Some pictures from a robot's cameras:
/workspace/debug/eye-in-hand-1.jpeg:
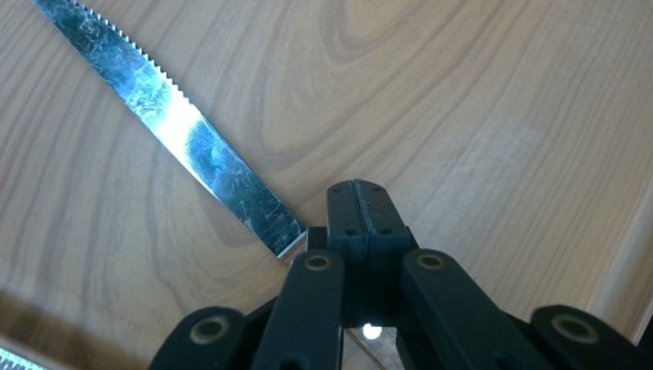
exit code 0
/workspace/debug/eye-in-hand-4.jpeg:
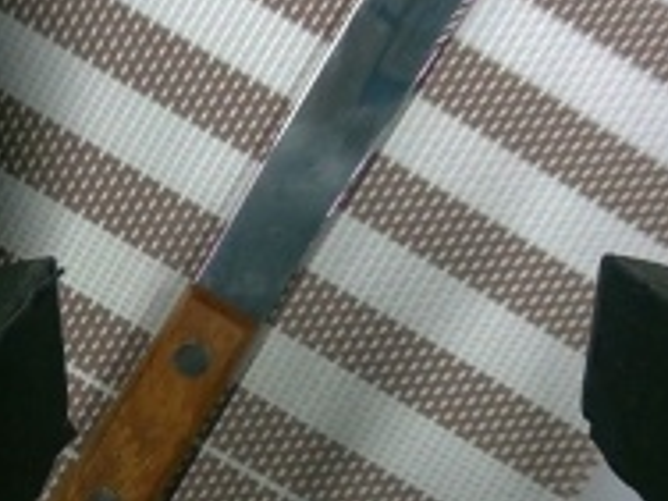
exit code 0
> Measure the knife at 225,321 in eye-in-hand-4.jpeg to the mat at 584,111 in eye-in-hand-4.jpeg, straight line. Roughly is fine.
That's roughly 7 cm.
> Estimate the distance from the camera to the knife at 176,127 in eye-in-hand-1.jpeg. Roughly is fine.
About 11 cm from the camera.
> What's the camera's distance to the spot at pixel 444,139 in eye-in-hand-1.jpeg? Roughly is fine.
The camera is 12 cm from the spot at pixel 444,139 in eye-in-hand-1.jpeg.
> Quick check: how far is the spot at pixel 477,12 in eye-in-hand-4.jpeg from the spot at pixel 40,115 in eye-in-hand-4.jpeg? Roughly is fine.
That's roughly 7 cm.
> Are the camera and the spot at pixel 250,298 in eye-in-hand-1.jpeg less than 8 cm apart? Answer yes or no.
no
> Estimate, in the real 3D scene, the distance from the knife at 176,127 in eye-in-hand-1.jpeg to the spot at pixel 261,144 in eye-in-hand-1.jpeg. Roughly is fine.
Looks like 3 cm.
